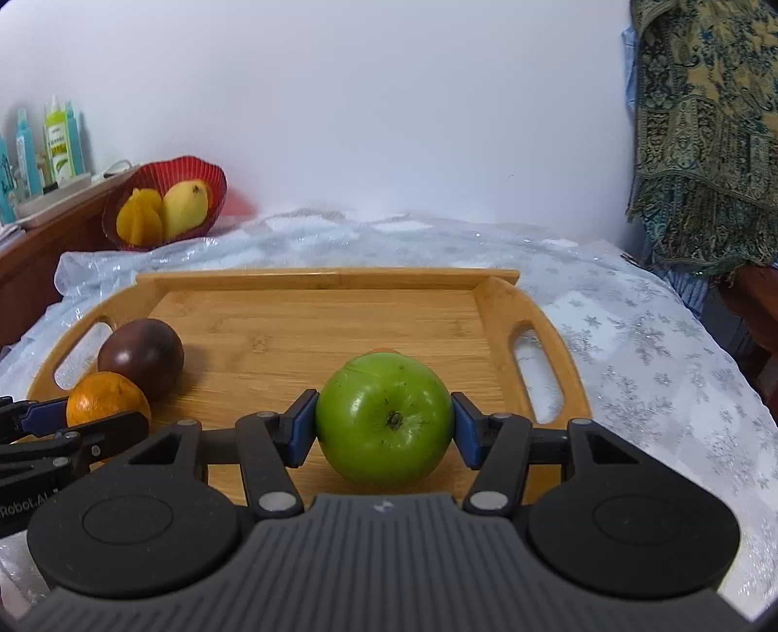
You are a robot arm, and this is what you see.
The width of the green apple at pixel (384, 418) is 47 millimetres.
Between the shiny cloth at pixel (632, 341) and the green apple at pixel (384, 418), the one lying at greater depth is the shiny cloth.
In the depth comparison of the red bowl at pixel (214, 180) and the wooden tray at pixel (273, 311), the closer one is the wooden tray.
